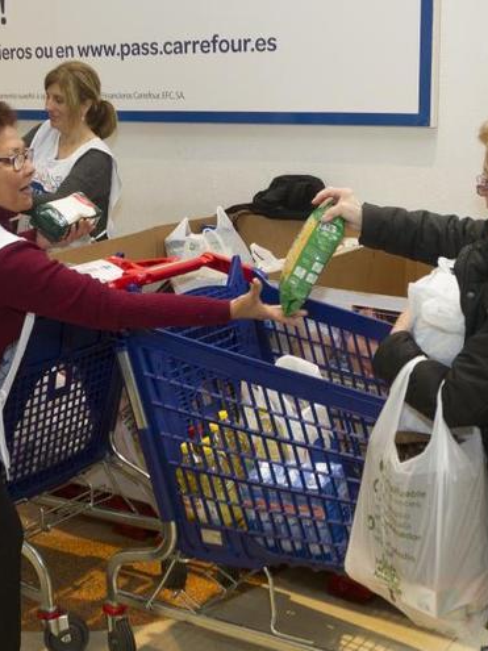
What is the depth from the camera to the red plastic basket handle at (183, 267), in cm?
242.4
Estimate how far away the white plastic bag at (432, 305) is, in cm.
188.3
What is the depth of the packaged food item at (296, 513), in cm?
216.0
